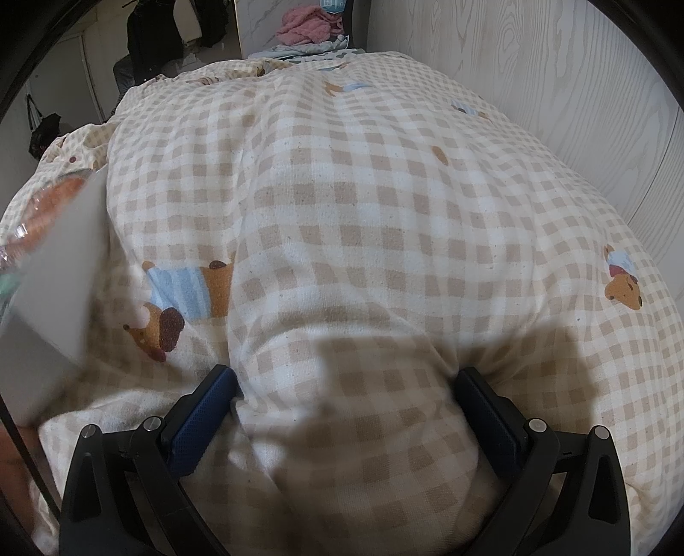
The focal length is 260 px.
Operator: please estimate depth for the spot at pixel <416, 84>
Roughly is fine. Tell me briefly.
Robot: 0.27 m from the camera.
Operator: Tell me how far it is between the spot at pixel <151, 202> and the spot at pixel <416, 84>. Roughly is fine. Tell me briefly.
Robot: About 0.35 m, straight-line.
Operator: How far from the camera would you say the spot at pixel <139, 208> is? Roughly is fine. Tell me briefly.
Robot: 0.10 m or so.
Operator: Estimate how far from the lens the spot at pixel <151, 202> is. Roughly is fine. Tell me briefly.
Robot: 0.10 m, roughly.
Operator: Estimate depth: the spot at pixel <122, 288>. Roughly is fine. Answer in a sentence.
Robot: It's 0.09 m away.
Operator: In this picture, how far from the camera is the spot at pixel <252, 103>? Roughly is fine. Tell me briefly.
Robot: Close to 0.11 m.
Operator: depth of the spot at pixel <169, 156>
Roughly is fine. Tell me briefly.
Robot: Depth: 0.10 m.
